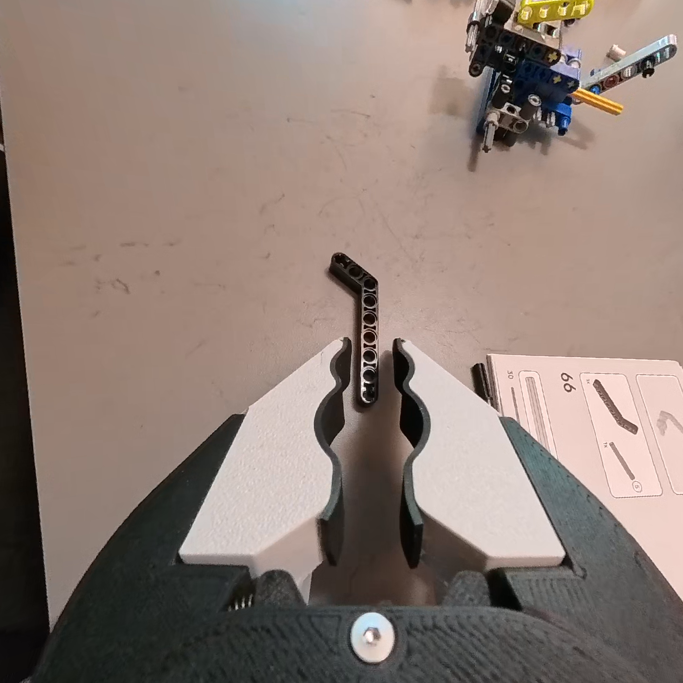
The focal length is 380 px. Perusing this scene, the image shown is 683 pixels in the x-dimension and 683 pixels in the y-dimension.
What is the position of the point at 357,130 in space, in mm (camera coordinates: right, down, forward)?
(10, -105, 202)

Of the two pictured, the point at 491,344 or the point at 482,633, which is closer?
the point at 482,633

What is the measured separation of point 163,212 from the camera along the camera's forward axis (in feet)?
0.556

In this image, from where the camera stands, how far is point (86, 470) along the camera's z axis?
0.129 m

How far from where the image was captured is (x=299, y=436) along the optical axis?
0.087 m

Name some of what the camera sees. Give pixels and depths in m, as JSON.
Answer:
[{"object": "black bent perforated plastic beam", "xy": [368, 341], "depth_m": 0.159}]

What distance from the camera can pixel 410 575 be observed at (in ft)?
0.417

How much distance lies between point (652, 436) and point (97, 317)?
0.786 ft

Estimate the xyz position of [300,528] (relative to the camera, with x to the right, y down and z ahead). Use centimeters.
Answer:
(-0.7, 3.4, 6.5)

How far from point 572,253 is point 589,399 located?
7.9 centimetres

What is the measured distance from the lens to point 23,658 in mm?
112

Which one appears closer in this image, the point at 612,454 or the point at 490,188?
the point at 612,454

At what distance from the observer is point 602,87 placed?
209mm

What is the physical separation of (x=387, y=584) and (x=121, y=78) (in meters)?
0.243

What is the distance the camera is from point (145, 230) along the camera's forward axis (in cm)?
16.5

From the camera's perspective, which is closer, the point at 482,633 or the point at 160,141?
the point at 482,633

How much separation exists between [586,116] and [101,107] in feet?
0.860

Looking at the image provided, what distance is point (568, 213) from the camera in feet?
0.663
